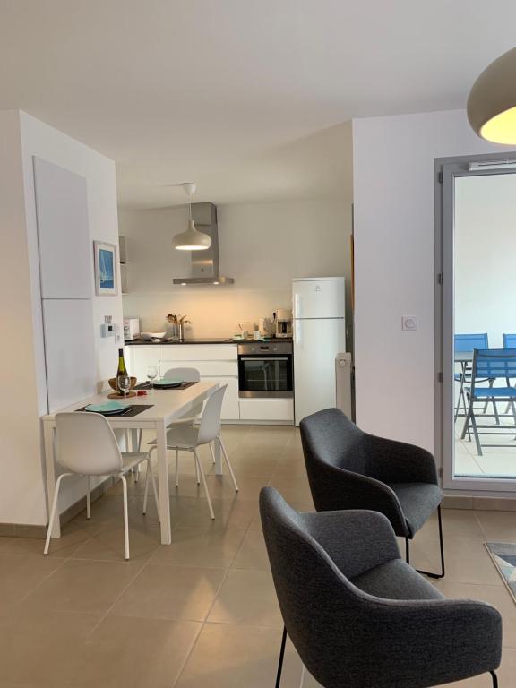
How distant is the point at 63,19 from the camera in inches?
88.8

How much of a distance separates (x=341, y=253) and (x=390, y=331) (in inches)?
120

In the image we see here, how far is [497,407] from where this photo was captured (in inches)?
145

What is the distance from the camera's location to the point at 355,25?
237 cm

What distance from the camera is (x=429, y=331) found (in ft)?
11.9

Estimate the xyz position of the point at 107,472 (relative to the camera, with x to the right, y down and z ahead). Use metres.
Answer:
(-0.87, 0.74, 3.21)

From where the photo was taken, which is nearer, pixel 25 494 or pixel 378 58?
pixel 378 58

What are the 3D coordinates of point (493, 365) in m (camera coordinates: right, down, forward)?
(1.55, 0.14, 3.66)

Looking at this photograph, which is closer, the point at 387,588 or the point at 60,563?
the point at 387,588

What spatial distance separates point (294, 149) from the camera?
4250 millimetres

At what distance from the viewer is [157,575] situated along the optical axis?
9.56ft

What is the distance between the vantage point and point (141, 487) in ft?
14.2

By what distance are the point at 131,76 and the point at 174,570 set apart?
2578 millimetres

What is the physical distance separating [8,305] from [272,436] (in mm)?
3216

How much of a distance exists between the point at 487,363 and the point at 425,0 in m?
2.26

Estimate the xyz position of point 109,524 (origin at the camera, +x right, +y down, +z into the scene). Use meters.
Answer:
(-0.96, 1.17, 3.61)

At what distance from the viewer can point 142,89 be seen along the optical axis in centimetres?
299

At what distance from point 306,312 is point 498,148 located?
9.36 feet

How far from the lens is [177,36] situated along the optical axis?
2.43 m

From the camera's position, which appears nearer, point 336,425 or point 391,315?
point 336,425

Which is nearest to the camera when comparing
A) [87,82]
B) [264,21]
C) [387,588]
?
[387,588]

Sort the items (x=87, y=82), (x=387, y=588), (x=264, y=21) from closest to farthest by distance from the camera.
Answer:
(x=387, y=588) → (x=264, y=21) → (x=87, y=82)

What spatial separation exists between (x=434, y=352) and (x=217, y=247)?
3.70 metres
